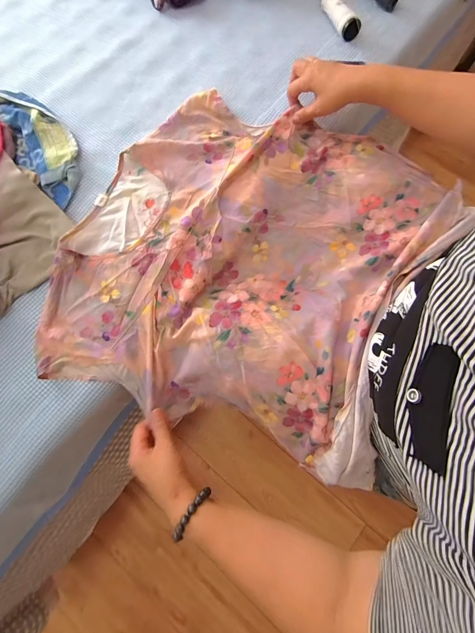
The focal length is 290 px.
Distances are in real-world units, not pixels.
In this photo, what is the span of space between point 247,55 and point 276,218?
33.6cm

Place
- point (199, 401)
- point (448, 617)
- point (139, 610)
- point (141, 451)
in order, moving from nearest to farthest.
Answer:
point (448, 617), point (141, 451), point (199, 401), point (139, 610)

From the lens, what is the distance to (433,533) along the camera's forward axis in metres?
0.221

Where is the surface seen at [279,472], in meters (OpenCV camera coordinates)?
(0.125, 0.438, 0.887)

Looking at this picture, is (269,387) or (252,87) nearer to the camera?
(269,387)

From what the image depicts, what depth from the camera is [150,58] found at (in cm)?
51.4

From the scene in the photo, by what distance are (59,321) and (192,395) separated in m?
0.222

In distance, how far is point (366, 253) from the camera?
46.8 cm

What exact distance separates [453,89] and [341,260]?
26.7 cm

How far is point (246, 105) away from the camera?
493 millimetres

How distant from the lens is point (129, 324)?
43.7cm

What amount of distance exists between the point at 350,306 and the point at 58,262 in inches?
17.83

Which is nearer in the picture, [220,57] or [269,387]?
[269,387]

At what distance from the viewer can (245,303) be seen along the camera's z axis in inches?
17.55

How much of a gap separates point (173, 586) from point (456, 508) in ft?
2.999

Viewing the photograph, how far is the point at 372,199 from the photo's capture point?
1.473 feet

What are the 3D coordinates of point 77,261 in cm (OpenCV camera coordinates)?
(-23.8, -8.7, 44.5)

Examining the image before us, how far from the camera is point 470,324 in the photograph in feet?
0.770

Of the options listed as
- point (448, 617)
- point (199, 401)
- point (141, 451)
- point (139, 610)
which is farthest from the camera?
point (139, 610)

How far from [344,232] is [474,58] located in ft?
3.146

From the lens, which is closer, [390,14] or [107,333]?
[107,333]

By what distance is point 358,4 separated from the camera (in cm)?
49.5

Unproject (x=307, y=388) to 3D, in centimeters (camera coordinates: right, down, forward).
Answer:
(10.1, 9.8, 41.6)
